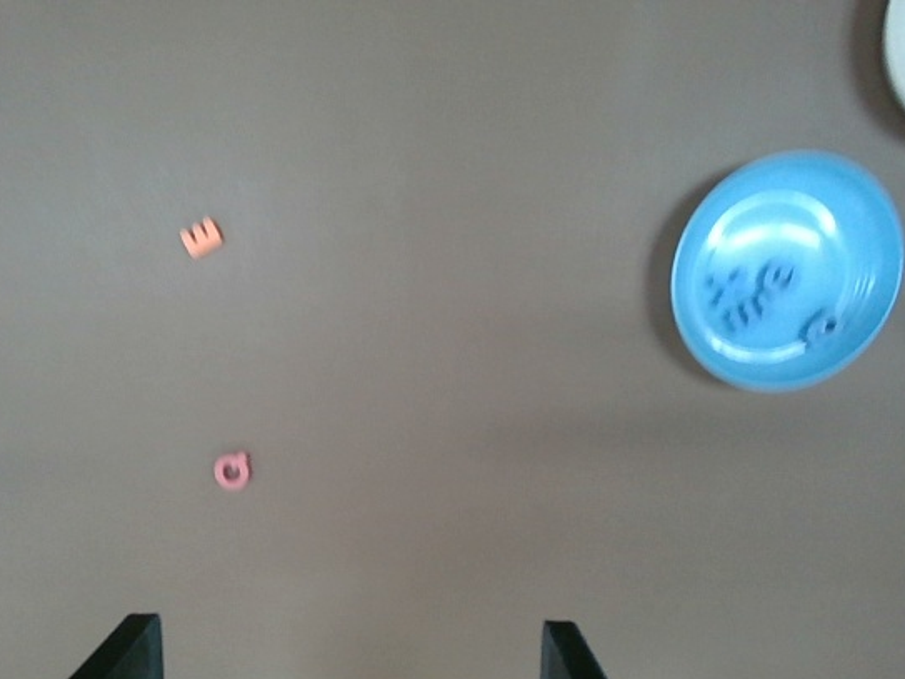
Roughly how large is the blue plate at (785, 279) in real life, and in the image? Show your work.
Actual span ≈ 20.2 cm
Edges: (731, 382), (843, 158)
Span in the image = √((843 − 731)² + (382 − 158)²) = 250 px
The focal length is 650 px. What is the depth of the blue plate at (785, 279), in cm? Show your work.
Distance = focal length × actual span ÷ span in the image = 650 × 20.2 ÷ 250 = 52.5 cm
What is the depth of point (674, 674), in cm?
66.3
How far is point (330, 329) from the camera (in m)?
0.592
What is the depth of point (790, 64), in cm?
53.7
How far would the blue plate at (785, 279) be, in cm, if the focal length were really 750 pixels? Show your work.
Distance = focal length × actual span ÷ span in the image = 750 × 20.2 ÷ 250 = 60.6 cm
